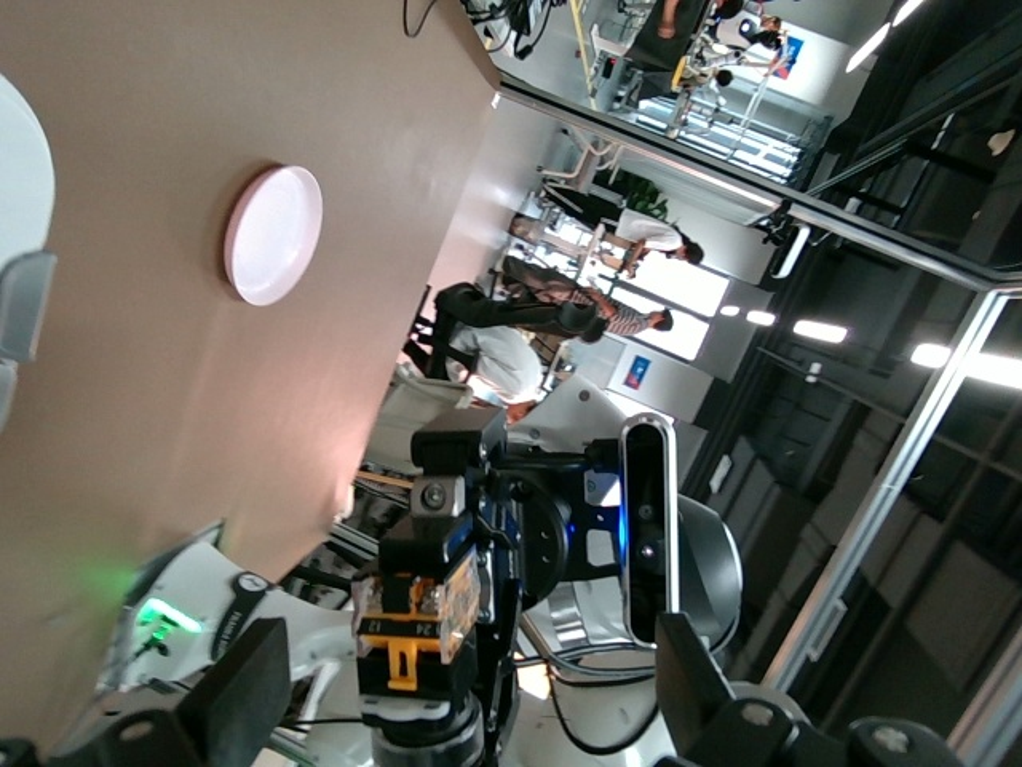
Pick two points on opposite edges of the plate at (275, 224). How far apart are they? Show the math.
Actual size ~ 18.3 cm
Edge pixels: (249, 303), (295, 166)
Size in pixels = sqrt((295 - 249)**2 + (303 - 166)**2) = 145 px
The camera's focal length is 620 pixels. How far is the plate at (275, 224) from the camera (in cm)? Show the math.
Depth = focal length * actual size / size in pixels = 620 * 18.3 / 145 = 78.2 cm
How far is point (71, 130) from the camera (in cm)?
49.1
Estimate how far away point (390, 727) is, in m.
0.21
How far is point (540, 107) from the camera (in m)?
1.32
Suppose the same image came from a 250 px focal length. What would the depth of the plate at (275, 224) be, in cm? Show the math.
Depth = focal length * actual size / size in pixels = 250 * 18.3 / 145 = 31.6 cm
